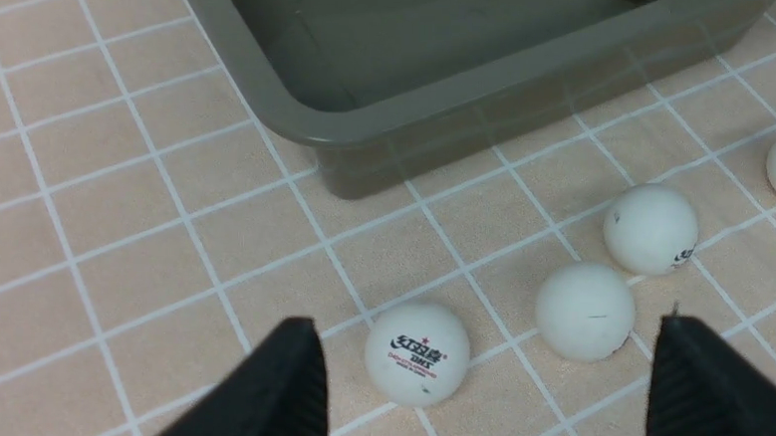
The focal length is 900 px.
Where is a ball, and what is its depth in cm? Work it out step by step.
Position in the image: (416, 341)
Opposite edges: (365, 354), (469, 354)
Span in pixels = 469 − 365 = 104 px
Physical span ≈ 3.8 cm
Distance = focal length × physical span ÷ span in pixels = 900 × 3.8 ÷ 104 = 32.9 cm
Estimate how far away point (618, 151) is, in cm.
43.9
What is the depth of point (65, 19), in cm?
45.2
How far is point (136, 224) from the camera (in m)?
0.379
